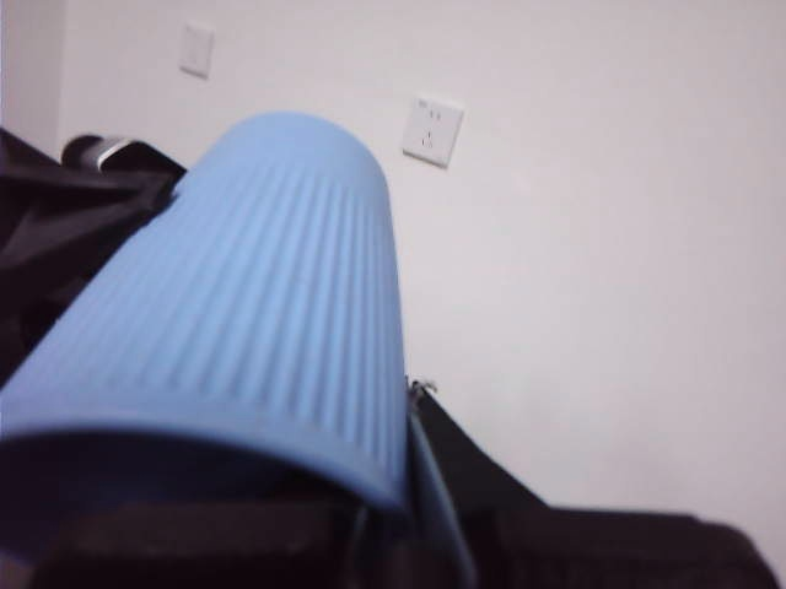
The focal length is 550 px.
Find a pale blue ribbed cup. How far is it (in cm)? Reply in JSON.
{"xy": [227, 355], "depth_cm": 8.3}
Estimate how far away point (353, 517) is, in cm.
7.5
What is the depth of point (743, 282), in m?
0.680
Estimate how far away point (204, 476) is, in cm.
13.6
